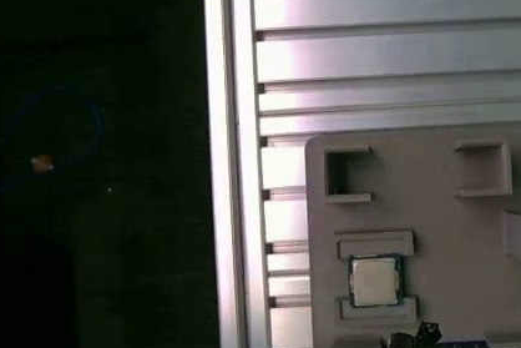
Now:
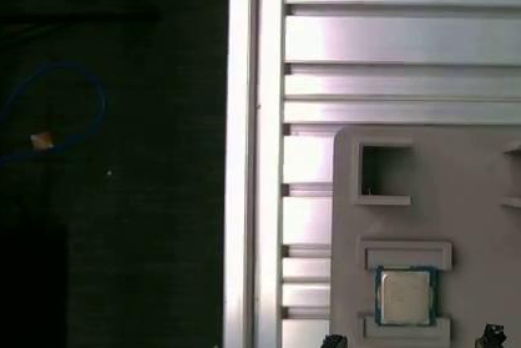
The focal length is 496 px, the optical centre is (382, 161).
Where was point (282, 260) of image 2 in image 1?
[267, 256]
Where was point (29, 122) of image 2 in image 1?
[29, 146]
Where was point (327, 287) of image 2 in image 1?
[307, 278]
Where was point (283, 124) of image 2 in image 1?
[260, 137]
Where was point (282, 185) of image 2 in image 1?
[262, 191]
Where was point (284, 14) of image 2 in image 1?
[255, 40]
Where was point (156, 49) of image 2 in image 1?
[146, 67]
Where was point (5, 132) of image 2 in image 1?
[6, 157]
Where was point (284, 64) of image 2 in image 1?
[258, 84]
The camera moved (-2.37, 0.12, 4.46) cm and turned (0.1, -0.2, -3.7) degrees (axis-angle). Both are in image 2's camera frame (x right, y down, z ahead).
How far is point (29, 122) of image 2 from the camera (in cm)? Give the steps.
Same point in image 1: (29, 146)
Lens distortion: too large to triangulate
Estimated depth ≈ 117.9 cm
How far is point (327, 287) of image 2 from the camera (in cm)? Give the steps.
Same point in image 1: (307, 278)
Lens distortion: small
Corrected for the turn = (307, 278) rotated by (-0.1, 0.2, 3.7) degrees = (301, 274)
Shift in x = 301 - 327 = -26 px
Pixels from centre = 301 - 382 = -81 px
Depth = (focal length · move right - pixels from centre · move ahead) / shift = (496 · (-2.37) - (-81) · 4.46) / (-26) = (-1175.52 - (-361.26)) / (-26) = -814.26 / (-26) = 31.3 cm
